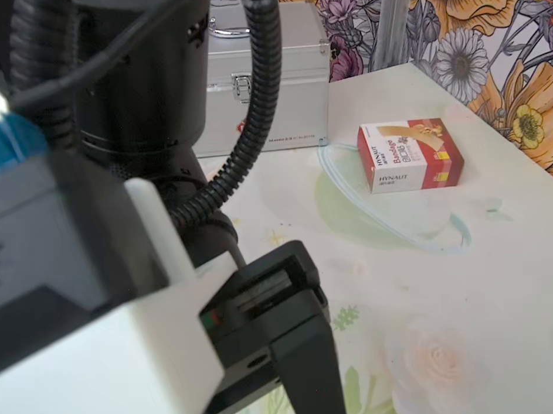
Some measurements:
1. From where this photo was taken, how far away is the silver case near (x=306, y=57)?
550 mm
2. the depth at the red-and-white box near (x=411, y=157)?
562 mm
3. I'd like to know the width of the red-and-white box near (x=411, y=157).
140 mm
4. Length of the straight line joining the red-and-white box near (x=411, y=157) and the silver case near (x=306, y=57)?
199 mm
